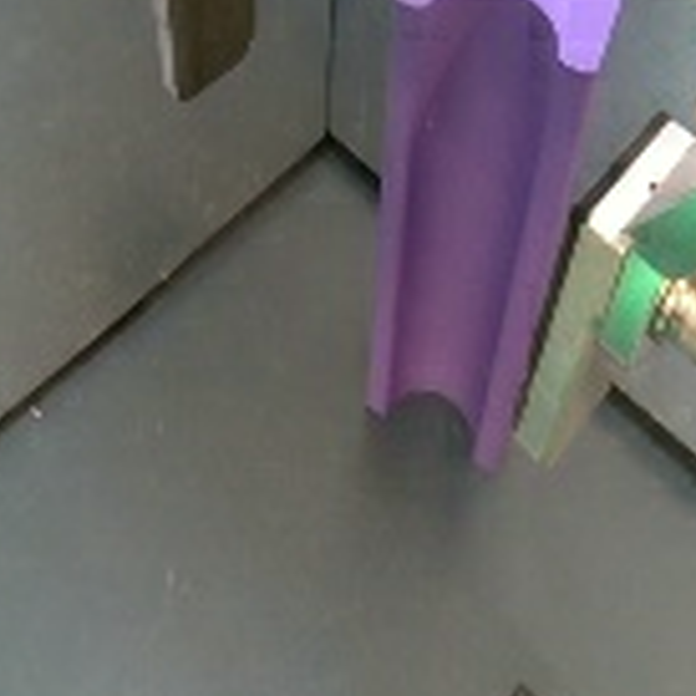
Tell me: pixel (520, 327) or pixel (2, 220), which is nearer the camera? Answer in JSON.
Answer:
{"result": "pixel (520, 327)"}
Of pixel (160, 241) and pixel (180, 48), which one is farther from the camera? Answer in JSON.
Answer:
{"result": "pixel (160, 241)"}
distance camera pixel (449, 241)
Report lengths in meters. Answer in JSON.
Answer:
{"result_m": 0.301}
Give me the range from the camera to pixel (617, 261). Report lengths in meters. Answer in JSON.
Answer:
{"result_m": 0.108}
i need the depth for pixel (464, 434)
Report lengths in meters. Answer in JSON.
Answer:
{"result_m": 0.338}
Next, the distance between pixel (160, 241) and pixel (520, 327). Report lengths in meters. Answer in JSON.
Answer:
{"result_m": 0.170}
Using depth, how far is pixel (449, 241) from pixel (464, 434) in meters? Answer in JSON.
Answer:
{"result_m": 0.069}
